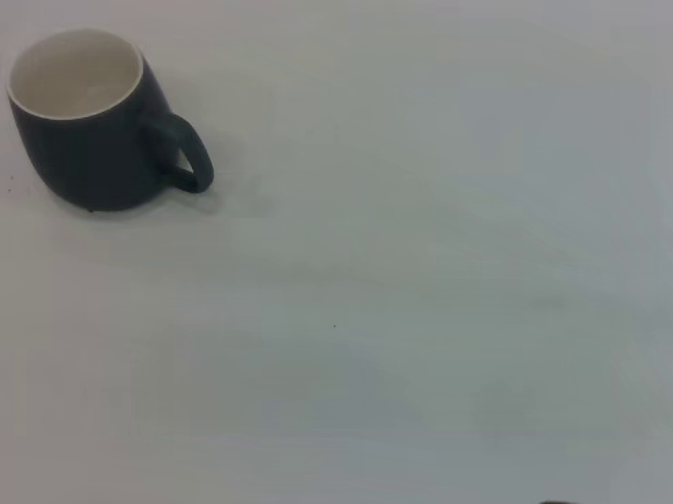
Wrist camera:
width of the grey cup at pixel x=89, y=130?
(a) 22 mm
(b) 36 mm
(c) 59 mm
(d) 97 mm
(d)
